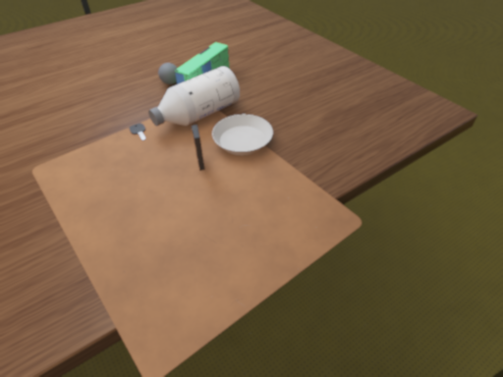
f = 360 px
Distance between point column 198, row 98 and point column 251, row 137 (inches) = 4.5 in
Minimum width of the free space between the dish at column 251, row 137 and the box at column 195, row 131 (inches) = 1.1 in
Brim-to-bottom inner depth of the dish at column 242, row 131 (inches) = 0.7 in
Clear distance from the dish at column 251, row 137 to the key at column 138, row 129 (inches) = 4.8 in
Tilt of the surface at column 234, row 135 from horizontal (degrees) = 0 degrees
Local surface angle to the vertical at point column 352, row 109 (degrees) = 90 degrees
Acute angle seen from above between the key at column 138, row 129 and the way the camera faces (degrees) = 28 degrees
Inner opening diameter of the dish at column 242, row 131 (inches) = 3.9 in
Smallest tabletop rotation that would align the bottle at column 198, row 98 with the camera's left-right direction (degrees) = 40 degrees
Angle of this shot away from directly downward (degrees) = 44 degrees
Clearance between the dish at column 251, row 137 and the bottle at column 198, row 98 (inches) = 1.2 in
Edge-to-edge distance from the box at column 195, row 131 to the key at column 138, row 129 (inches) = 4.3 in
